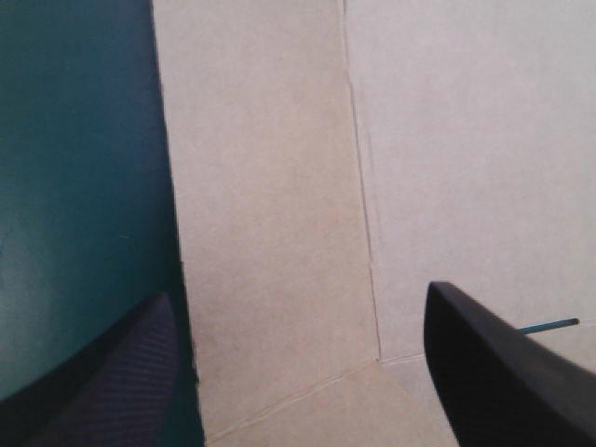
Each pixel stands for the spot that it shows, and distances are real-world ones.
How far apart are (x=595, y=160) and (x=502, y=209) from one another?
0.069 meters

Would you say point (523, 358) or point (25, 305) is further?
point (25, 305)

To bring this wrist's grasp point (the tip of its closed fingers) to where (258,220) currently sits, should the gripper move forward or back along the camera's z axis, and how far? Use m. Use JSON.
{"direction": "forward", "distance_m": 0.097}

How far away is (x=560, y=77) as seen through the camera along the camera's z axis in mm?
265

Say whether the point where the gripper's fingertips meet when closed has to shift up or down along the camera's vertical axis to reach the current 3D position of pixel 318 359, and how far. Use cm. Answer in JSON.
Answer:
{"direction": "down", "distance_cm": 4.5}

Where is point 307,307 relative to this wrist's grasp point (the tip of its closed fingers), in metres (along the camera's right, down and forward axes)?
(0.005, 0.020, 0.102)

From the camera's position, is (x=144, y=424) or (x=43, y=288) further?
(x=43, y=288)

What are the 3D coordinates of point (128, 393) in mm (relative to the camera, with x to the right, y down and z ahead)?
(-32, 37, 89)

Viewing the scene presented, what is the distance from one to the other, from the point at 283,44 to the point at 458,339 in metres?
0.171

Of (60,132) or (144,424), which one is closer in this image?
(144,424)

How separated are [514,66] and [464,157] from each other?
61 millimetres

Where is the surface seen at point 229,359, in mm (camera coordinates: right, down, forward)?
(-29, 72, 209)

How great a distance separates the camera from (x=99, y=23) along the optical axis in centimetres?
20.7

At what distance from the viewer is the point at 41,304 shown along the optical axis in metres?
0.197

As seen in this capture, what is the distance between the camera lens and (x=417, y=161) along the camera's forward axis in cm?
24.1

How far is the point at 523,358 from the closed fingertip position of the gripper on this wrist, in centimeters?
5.5

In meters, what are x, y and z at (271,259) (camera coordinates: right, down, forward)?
(-0.011, 0.028, 0.218)

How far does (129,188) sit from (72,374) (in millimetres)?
137

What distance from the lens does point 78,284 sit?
0.201 meters

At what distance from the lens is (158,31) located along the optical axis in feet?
0.696

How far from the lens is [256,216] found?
8.54 inches

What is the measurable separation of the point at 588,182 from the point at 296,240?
0.582 ft

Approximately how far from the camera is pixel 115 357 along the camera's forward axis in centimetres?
8.5

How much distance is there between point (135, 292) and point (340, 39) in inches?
6.17

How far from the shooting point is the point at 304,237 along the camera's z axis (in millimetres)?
224
